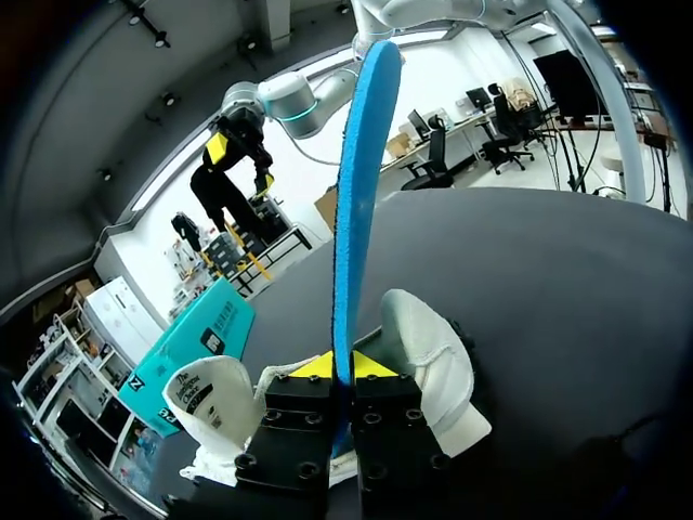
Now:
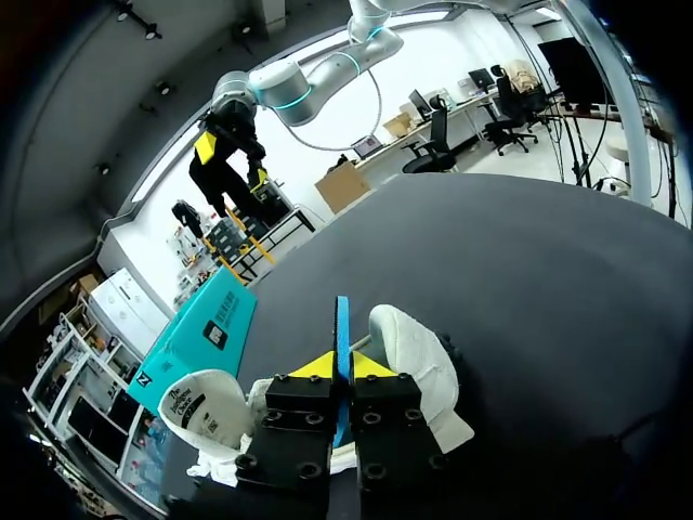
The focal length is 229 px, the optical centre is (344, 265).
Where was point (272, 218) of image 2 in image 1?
[270, 235]
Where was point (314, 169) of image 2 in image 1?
[313, 189]
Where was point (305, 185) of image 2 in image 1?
[305, 204]
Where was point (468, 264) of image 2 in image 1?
[471, 269]
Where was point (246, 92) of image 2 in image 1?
[255, 101]
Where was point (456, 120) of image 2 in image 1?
[454, 140]
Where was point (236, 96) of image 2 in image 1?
[246, 105]
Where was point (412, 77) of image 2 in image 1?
[411, 97]
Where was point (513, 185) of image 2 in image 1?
[512, 196]
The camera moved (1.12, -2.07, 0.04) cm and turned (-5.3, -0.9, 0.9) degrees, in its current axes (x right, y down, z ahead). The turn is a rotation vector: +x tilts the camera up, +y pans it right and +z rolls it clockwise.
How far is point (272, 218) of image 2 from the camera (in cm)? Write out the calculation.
Match in image 1: (270, 235)
Lens distortion: small
Without the rotation = (270, 235) rotated by (5.3, 0.9, -0.9) degrees = (272, 214)
Parallax in y = 214 - 218 = -4 px, too small to triangulate
Estimated depth ≈ 256.4 cm
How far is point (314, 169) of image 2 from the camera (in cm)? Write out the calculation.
Match in image 1: (313, 189)
Lens distortion: too large to triangulate
Estimated depth ≈ 286.8 cm
